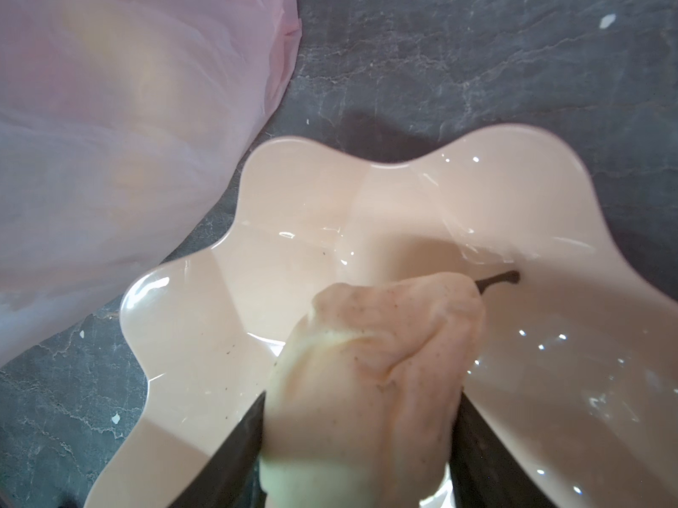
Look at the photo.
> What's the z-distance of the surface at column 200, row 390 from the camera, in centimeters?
I'd say 17.3 centimeters.
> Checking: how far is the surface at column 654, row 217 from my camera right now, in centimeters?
12.0 centimeters, roughly.
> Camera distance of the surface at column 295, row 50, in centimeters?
I'd estimate 20.7 centimeters.
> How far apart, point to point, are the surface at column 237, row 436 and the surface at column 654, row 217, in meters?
Best guess: 0.184 meters.
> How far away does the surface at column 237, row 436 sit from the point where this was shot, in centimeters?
The depth is 7.9 centimeters.
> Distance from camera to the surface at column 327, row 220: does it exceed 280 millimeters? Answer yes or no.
No.
